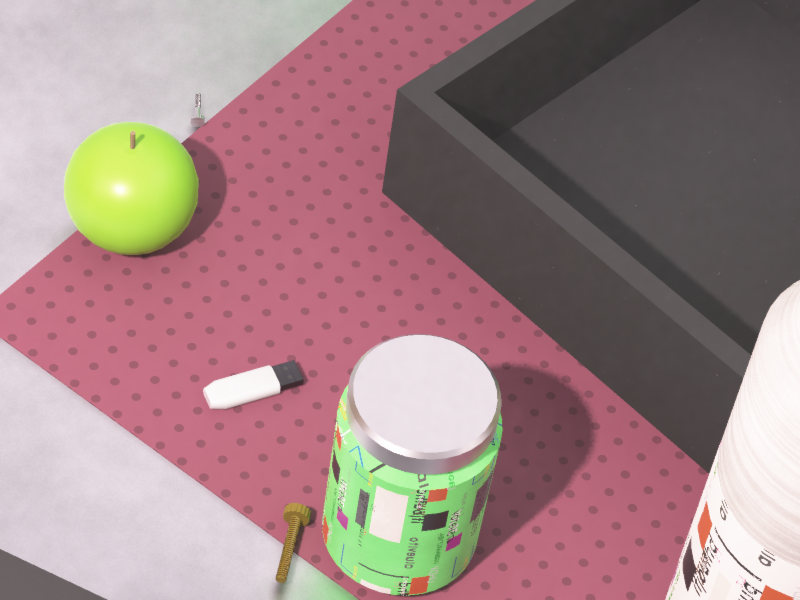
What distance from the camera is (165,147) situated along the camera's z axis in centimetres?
117.8

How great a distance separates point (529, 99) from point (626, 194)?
70 millimetres

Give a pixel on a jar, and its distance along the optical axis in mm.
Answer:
(412, 464), 1025 mm

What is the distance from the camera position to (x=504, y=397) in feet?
3.864

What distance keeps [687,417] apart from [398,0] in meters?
0.308

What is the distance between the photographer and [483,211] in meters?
1.189

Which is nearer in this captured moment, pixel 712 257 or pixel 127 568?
pixel 127 568

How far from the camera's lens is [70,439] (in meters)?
1.139

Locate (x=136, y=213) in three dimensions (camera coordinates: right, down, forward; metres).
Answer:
(-0.122, -0.040, 1.166)

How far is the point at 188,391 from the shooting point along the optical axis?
1.161 meters

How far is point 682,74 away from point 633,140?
57 mm

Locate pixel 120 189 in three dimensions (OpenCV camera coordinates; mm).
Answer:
(-129, -51, 1163)

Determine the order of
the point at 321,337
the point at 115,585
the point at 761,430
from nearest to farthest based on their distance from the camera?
the point at 761,430, the point at 115,585, the point at 321,337

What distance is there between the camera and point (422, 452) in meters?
1.021

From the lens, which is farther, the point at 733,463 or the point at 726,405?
the point at 726,405

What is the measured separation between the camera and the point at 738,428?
0.942 meters

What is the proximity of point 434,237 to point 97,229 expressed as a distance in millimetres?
169

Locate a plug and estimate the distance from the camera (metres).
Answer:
(252, 385), 1.158 metres

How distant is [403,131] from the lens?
1.204 meters
